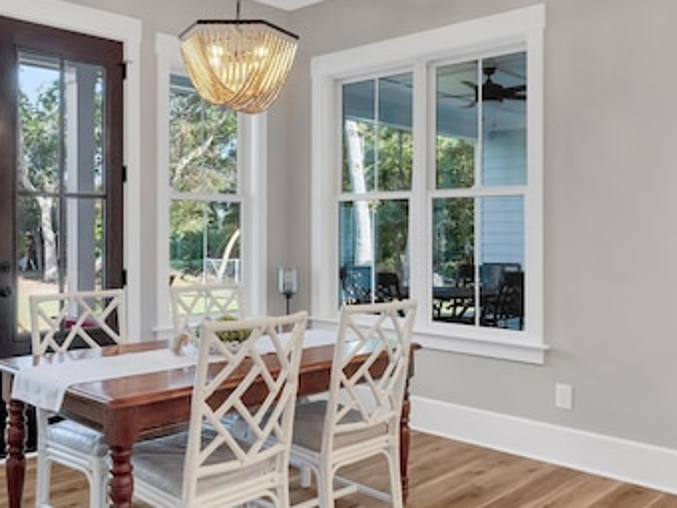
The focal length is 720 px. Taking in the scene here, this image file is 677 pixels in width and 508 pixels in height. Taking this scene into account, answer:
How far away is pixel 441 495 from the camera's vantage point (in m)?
3.50

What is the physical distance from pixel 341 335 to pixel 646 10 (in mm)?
2345

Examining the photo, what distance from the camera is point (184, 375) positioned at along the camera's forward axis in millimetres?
2587

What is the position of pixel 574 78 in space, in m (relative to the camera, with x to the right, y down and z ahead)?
(1.26, -0.95, 3.94)

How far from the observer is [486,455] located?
163 inches

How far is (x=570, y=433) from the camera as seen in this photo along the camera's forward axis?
13.1 ft

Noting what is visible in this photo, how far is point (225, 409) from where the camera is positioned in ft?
7.62

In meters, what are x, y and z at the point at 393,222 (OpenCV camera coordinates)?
(0.37, -0.22, 4.96)

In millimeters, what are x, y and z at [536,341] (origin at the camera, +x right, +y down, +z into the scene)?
(1091, 483, 4120)

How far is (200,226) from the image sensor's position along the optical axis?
15.7ft

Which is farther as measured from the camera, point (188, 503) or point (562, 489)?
point (562, 489)

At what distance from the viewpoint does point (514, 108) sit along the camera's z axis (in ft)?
14.1

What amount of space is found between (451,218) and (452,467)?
1.53 metres

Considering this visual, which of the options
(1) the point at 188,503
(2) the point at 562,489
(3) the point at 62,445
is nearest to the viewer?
(1) the point at 188,503

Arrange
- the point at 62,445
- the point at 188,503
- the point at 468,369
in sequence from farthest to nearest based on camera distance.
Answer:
the point at 468,369 → the point at 62,445 → the point at 188,503

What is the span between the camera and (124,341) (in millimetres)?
3431

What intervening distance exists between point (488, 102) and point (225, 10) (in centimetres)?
187

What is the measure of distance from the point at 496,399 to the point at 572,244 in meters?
1.01

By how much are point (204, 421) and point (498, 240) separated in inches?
99.9

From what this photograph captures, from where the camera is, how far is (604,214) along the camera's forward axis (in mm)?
3868

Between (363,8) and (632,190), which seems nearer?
(632,190)

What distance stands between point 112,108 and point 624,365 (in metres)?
3.17

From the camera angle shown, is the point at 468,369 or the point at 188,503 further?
the point at 468,369
